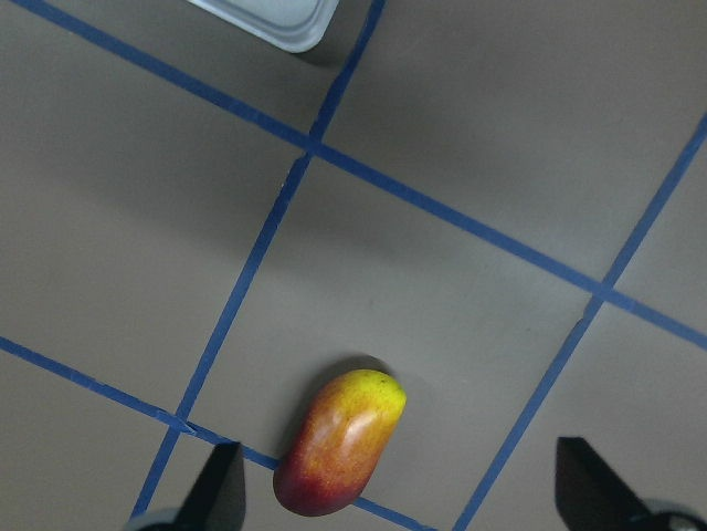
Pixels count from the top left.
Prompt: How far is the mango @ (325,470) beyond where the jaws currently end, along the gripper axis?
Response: About 6.8 in

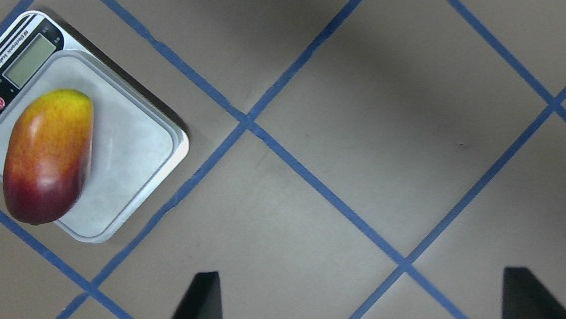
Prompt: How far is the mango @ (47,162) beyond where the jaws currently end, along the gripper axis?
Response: About 8.7 in

